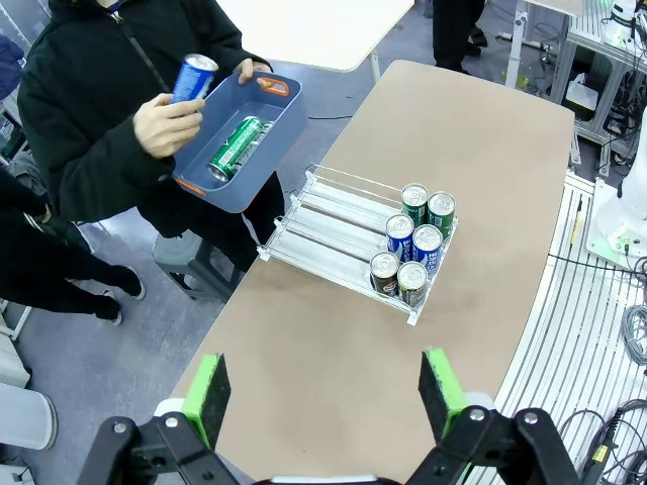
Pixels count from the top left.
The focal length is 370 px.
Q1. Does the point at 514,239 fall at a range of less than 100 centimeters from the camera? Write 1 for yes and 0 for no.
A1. 1

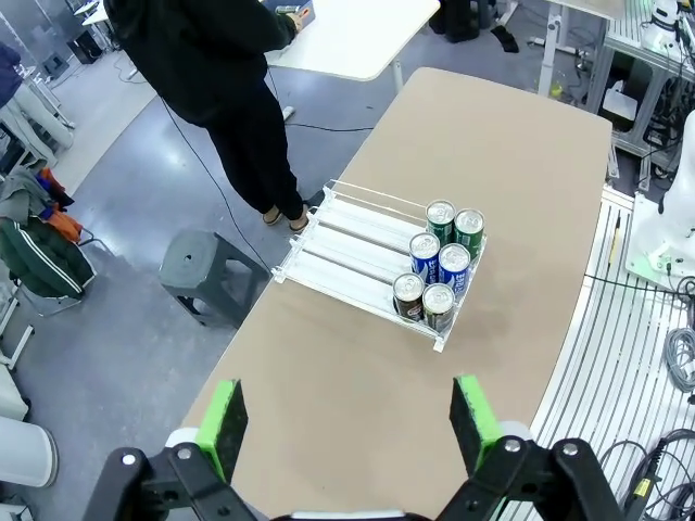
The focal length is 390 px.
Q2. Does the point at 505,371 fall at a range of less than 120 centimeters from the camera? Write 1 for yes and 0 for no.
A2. 1

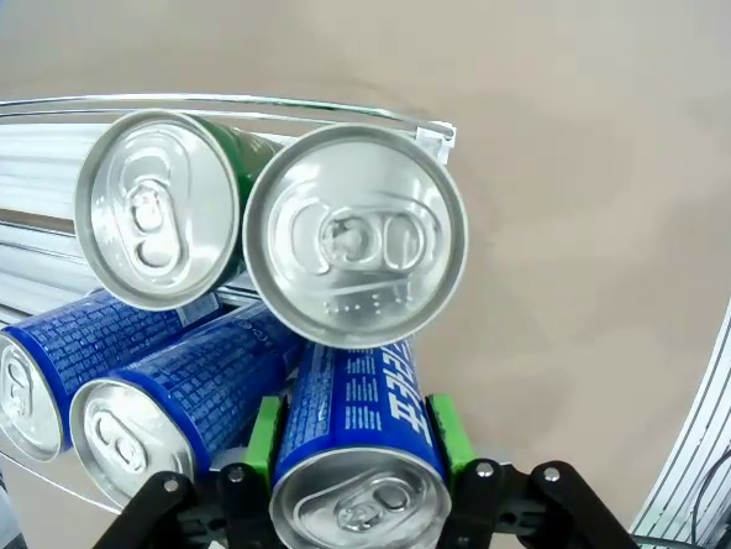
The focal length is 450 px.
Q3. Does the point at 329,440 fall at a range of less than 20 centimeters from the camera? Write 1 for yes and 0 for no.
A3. 1

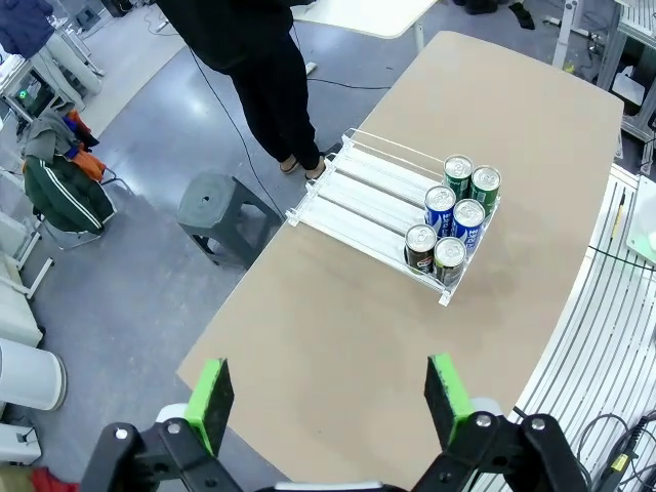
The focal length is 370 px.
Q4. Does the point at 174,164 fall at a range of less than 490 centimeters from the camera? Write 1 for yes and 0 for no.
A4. 1

